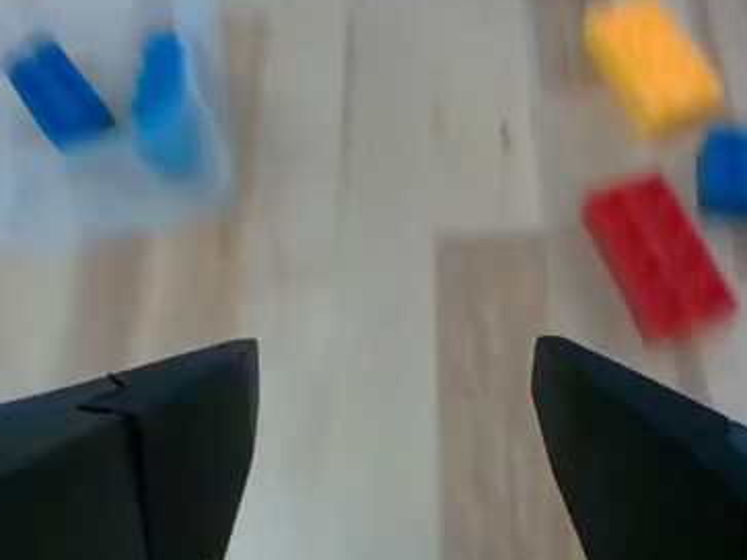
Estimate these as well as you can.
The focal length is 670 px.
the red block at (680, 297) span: 6.5 cm.
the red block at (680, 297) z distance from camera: 24.8 cm.
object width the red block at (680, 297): 3.5 cm.
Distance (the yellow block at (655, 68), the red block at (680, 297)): 10.6 cm.
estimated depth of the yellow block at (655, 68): 28.9 cm.
